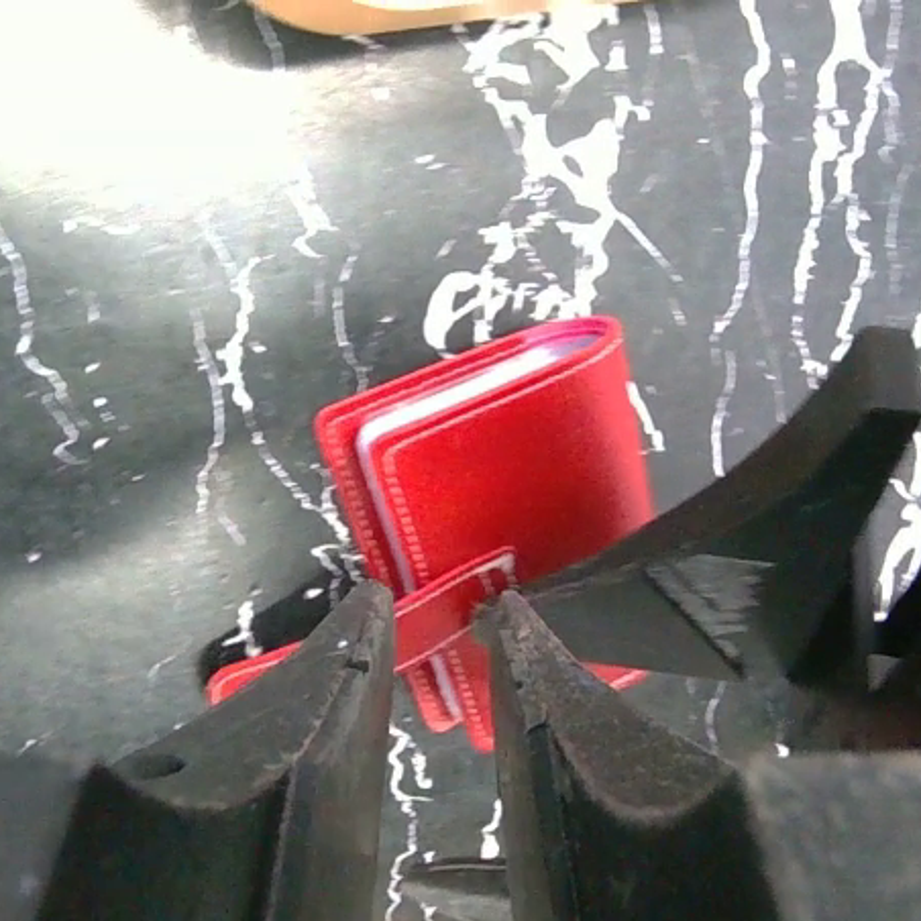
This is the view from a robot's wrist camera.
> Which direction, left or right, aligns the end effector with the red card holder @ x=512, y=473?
right
